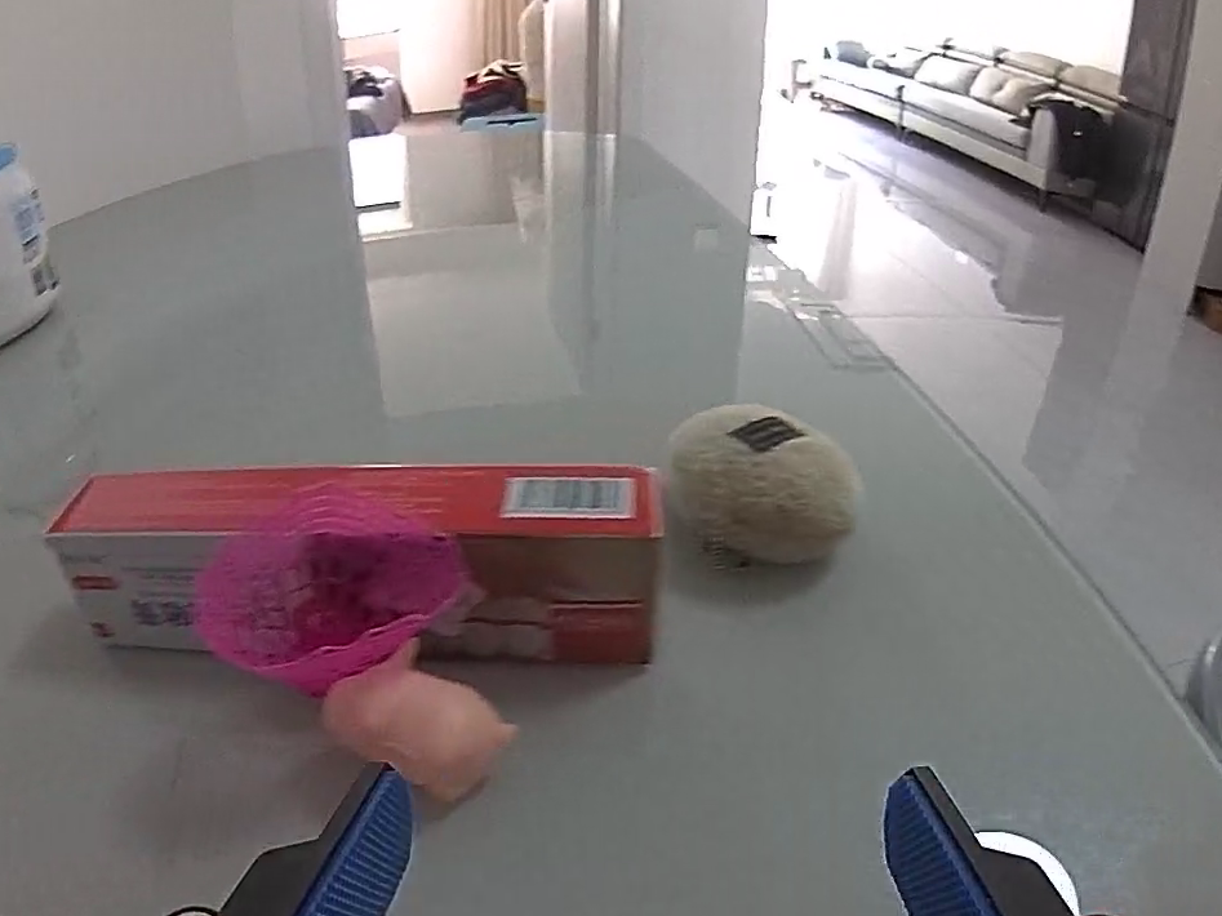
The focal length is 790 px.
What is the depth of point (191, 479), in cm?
23.0
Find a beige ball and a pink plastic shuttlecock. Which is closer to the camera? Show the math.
Beige ball: at (760, 484), depth ≈ 26.3 cm
Pink plastic shuttlecock: at (329, 583), depth ≈ 22.1 cm
Compare the depths: 22.1 < 26.3
Closer: pink plastic shuttlecock
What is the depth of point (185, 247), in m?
0.59
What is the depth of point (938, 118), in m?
4.29
